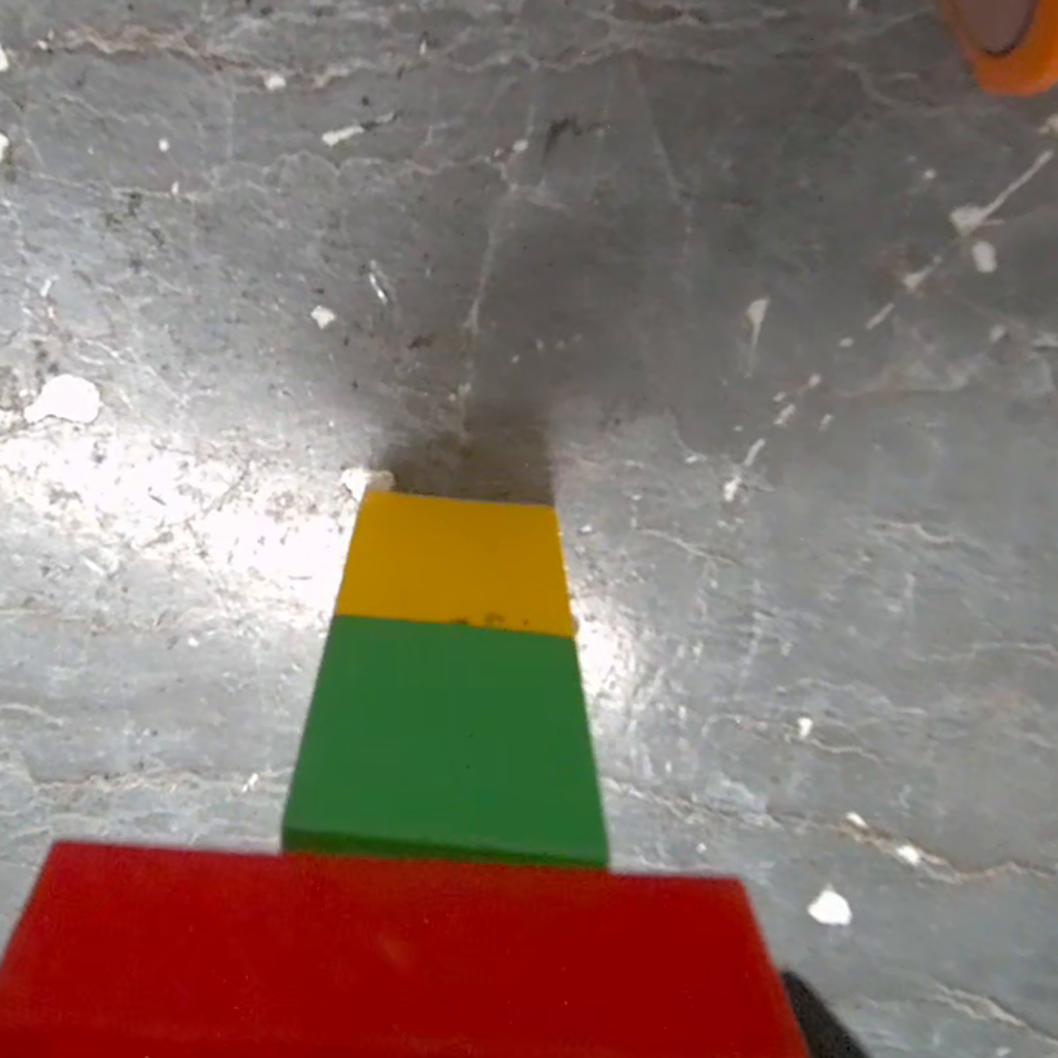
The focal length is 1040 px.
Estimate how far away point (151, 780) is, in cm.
19.4
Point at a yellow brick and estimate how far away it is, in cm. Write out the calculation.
Position in the image: (442, 561)
Opposite edges: (350, 552), (563, 572)
Apparent span = √((563 − 350)² + (572 − 552)²) = 214 px
True span ≈ 3.1 cm
Distance from the camera = focal length × true span / apparent span = 1040 × 3.1 / 214 = 15.1 cm
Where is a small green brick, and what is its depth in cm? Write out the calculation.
Position in the image: (442, 766)
Opposite edges: (305, 732), (589, 747)
Apparent span = √((589 − 305)² + (747 − 732)²) = 284 px
True span ≈ 3.1 cm
Distance from the camera = focal length × true span / apparent span = 1040 × 3.1 / 284 = 11.4 cm
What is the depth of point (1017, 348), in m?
0.155
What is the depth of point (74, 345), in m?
0.167
